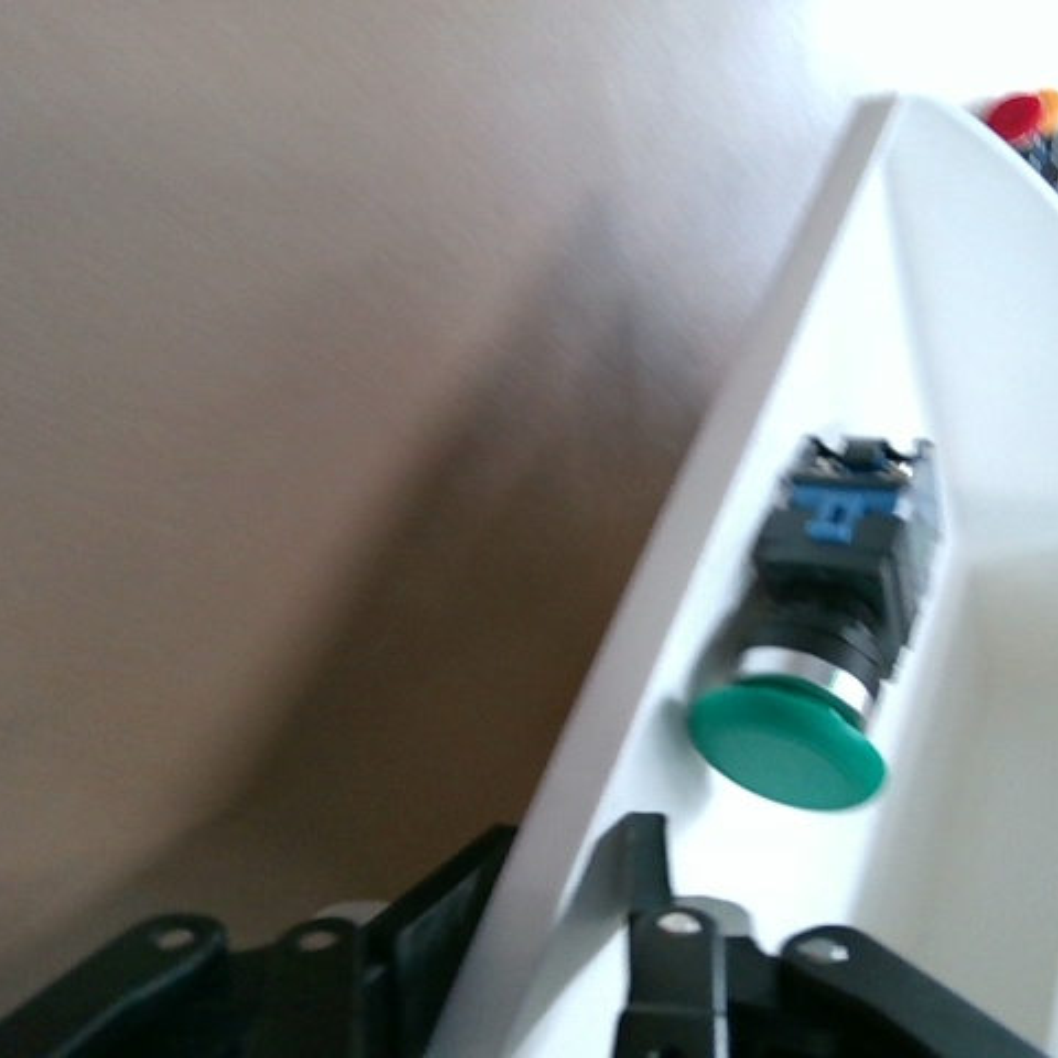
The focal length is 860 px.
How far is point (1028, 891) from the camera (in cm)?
27.5
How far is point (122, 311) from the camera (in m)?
0.137
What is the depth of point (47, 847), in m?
0.141
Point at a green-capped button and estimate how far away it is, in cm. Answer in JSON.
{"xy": [772, 732], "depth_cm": 14.4}
